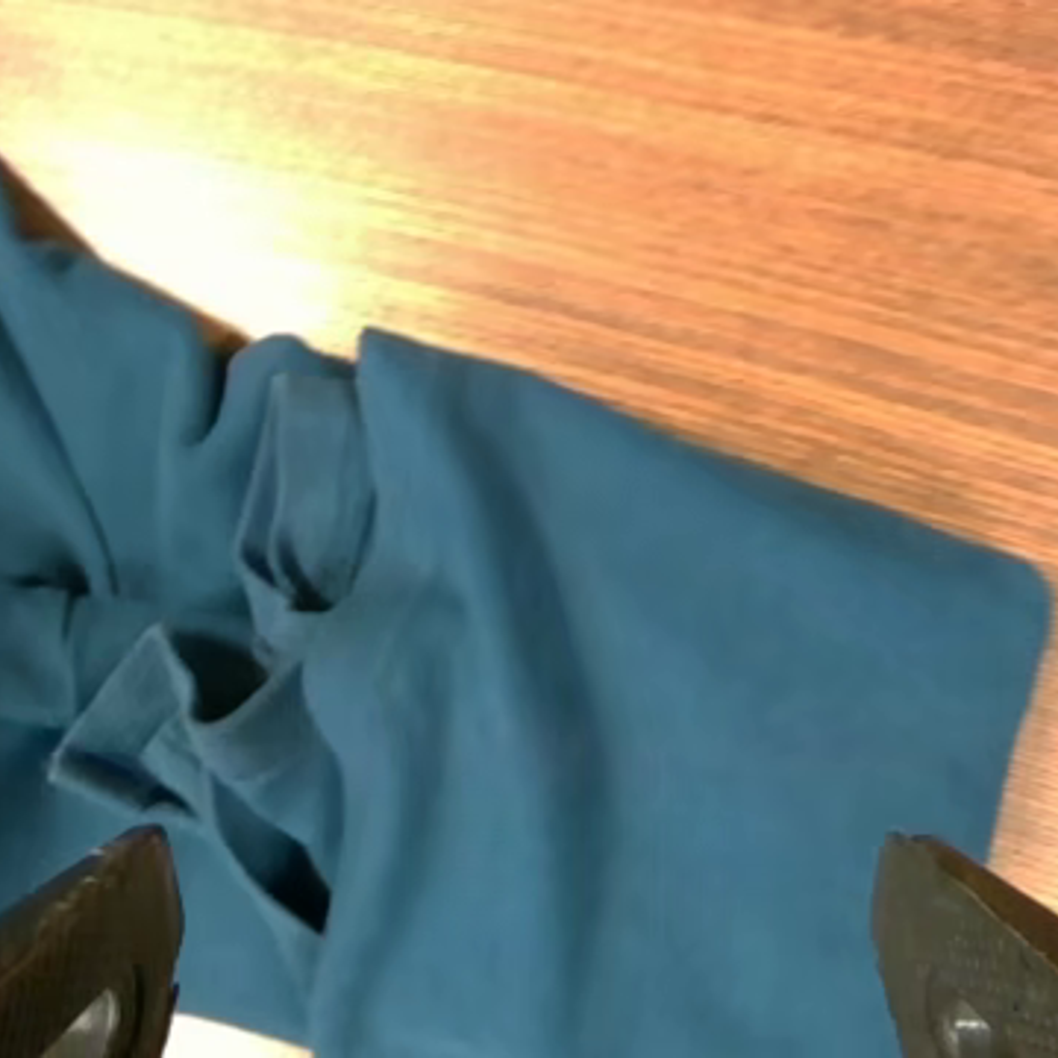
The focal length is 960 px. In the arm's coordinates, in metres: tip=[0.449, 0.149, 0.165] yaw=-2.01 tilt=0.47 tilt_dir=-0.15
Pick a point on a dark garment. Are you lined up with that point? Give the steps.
Dark garment: at (527, 686)
Where the gripper would land: (636, 669)
Offset right in the image ≈ -0.029 m
Offset up in the image ≈ -0.005 m
Image right, in the arm's axes = (cos(yaw), sin(yaw)) = (cos(-2.01), sin(-2.01)) = (-0.425, -0.905)
Image up, in the arm's axes = (-sin(yaw), cos(yaw)) = (0.905, -0.425)
Move = offset right × image right + offset up × image up = -0.029 × (-0.425, -0.905) + (-0.005) × (0.905, -0.425) = (0.008, 0.028) m
New position = tip + move = (0.449, 0.149) + (0.008, 0.028) = (0.457, 0.177) m
Distance to move = √(0.008² + 0.028²) = 0.029 m
Lined up (within 0.02 m)? 0.029 ≥ 0.02, so no
